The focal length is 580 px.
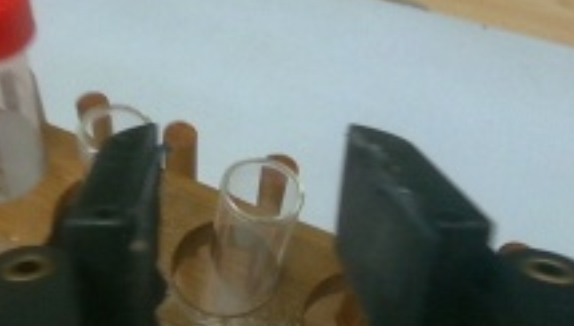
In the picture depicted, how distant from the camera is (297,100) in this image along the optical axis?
0.282 m

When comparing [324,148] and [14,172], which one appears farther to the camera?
[324,148]

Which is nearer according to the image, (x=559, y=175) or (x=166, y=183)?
(x=166, y=183)

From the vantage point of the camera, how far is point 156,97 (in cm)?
27.4

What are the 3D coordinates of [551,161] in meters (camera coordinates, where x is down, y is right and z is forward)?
(-0.001, 0.111, 0.269)

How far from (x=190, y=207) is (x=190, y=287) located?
0.062 ft

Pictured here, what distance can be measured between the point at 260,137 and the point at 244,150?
11 millimetres

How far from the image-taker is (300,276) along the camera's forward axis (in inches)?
4.79

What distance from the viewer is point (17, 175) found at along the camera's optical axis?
0.126 meters

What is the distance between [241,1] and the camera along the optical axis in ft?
1.085

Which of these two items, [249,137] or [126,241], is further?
[249,137]

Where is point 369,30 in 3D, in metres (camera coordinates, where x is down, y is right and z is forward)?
(-0.071, 0.043, 0.321)

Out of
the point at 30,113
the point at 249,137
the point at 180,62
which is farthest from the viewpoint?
the point at 180,62

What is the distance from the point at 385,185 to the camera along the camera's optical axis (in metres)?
0.083

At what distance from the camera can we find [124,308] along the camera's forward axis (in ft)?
0.237

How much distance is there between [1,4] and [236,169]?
0.053m

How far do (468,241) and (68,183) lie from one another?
9.2 centimetres

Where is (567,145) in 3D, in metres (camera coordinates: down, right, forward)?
(-0.008, 0.121, 0.276)

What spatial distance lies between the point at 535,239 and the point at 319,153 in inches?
3.51

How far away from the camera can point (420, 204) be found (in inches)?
3.02

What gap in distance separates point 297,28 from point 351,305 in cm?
22.4

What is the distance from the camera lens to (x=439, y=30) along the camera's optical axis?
1.068ft

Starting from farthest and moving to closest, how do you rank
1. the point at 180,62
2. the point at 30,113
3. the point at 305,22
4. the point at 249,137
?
the point at 305,22, the point at 180,62, the point at 249,137, the point at 30,113
